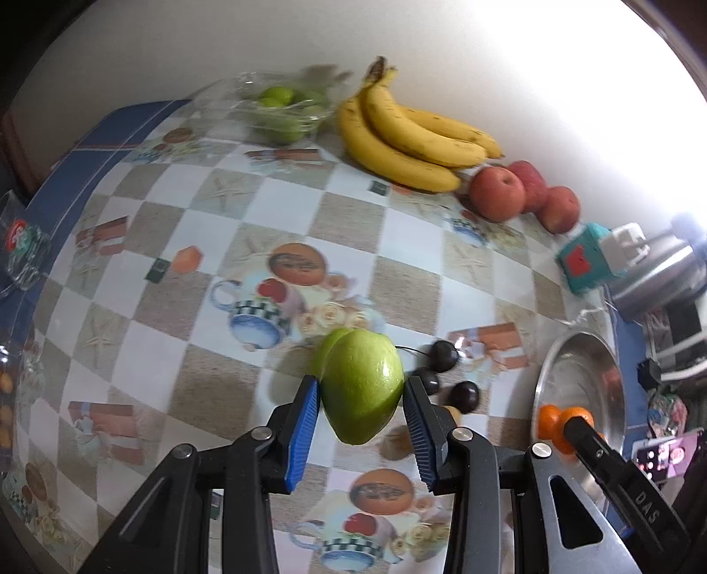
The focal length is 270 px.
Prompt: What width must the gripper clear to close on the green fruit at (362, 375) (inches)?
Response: 1.4

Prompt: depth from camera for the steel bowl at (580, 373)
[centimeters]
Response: 25.8

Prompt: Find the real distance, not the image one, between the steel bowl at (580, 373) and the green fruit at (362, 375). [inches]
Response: 12.8

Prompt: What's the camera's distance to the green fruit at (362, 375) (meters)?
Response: 0.111

